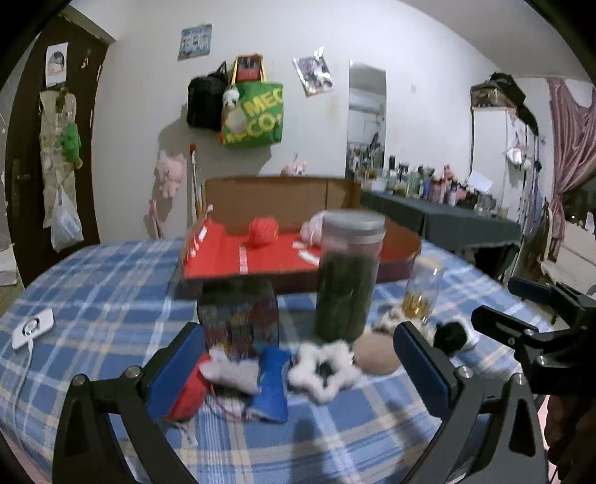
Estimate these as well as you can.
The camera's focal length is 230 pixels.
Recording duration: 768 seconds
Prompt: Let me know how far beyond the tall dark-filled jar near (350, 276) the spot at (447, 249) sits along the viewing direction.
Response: 76.6 cm

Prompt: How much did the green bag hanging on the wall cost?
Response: I can't tell the bag's price from the photo.

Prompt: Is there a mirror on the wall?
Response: Yes, there is.

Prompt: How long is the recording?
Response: 768 seconds

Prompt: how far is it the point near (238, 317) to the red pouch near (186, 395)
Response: 7.8 cm

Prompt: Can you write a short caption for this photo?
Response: A robot gripper's view of small soft items, jars and an open cardboard box on a plaid-covered surface.

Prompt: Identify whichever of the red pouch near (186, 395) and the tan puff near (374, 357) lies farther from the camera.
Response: the tan puff

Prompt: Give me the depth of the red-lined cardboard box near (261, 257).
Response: 41.1 cm

